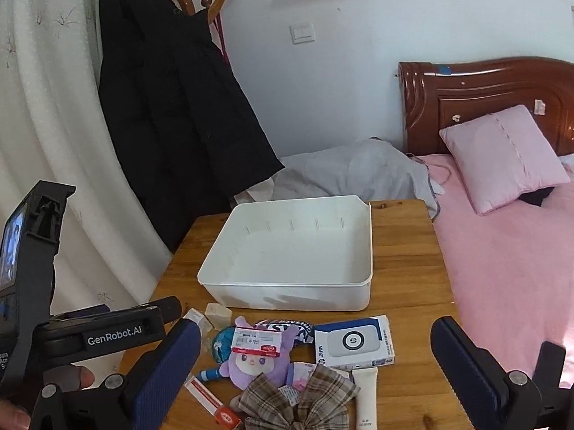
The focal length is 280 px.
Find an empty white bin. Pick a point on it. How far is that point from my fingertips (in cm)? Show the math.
Where the fingertips would meet: pixel (320, 318), depth ≈ 12.9 cm
Empty white bin: pixel (291, 298), depth ≈ 45.6 cm
Forward = object depth - fingertip depth = 45.6 - 12.9 = 32.7 cm
Right of the fingertips ≈ -4.5 cm
Down from the fingertips ≈ 5.7 cm
Total distance = √(forward² + right² + down²) = √(32.7² + (-4.5)² + 5.7²) = 33.5 cm
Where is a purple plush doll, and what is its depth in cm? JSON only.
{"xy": [253, 365], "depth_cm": 35.6}
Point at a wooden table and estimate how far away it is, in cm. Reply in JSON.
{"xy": [408, 264], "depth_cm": 53.1}
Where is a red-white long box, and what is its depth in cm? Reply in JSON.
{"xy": [212, 401], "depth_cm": 36.3}
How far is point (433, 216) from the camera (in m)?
0.753
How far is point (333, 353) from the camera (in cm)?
39.0
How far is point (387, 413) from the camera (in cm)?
33.3
